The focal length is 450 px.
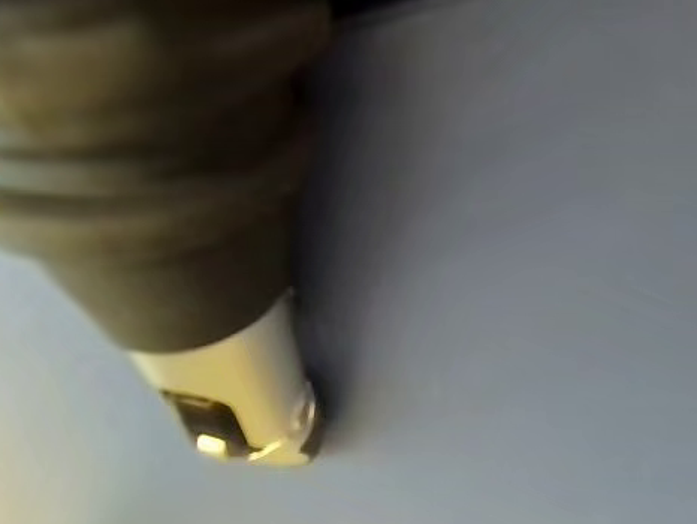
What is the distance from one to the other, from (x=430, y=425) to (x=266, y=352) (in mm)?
66

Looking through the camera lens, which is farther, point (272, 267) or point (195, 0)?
point (272, 267)

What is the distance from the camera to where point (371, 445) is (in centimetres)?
13.2

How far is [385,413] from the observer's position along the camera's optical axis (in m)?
0.124

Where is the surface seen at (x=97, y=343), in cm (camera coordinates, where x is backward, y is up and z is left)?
(-15.5, -2.7, 8.3)

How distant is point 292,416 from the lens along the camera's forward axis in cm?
8.3

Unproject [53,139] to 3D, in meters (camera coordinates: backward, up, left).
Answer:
(-0.046, 0.012, 0.028)

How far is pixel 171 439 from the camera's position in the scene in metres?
0.164

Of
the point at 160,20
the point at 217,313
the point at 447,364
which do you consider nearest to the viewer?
the point at 160,20

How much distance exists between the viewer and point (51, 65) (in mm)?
41

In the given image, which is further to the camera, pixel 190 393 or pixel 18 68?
pixel 190 393

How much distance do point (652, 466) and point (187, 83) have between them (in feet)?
0.328

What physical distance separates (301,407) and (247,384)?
0.016 meters

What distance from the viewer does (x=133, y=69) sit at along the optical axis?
0.141ft

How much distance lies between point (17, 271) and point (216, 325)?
0.415ft

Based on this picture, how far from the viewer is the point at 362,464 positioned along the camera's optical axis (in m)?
0.136

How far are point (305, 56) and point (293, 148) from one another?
0.010 m

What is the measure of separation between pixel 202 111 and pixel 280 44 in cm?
1.1

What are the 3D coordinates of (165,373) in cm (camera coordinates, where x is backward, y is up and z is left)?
(-6.9, -1.7, 2.7)

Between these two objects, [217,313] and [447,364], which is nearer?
[217,313]

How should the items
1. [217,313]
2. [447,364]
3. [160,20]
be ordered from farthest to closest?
[447,364] → [217,313] → [160,20]

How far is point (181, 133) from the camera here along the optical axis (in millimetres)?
47

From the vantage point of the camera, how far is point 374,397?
0.122 meters
